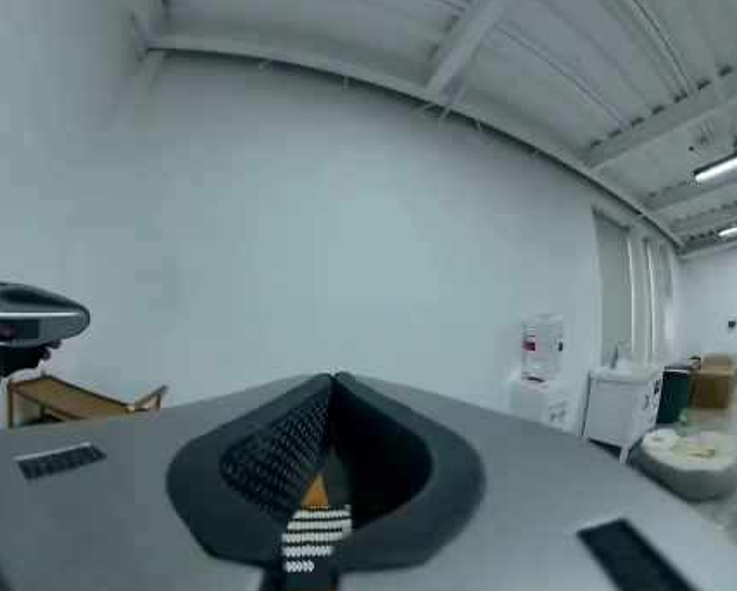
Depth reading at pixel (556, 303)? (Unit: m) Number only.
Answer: 2.06
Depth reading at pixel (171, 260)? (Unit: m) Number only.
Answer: 1.10
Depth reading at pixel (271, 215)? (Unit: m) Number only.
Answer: 1.29
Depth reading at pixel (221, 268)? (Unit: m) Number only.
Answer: 1.20
